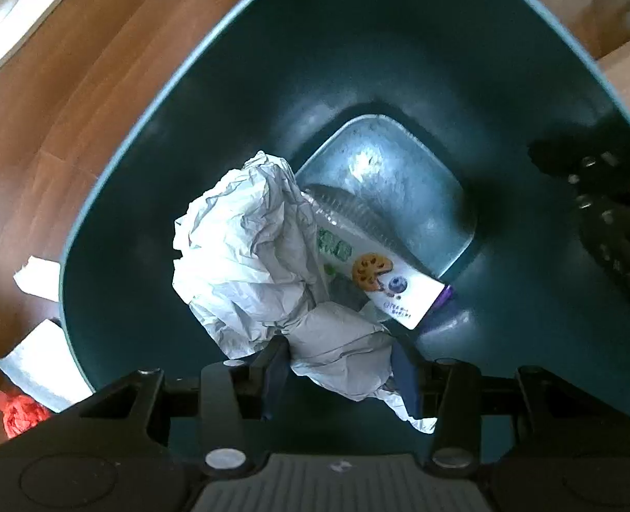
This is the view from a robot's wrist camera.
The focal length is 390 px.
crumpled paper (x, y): (251, 259)
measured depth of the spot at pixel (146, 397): 3.1 inches
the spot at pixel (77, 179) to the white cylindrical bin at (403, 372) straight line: no white cylindrical bin in view
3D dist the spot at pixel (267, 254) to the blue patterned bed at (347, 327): blue patterned bed not visible
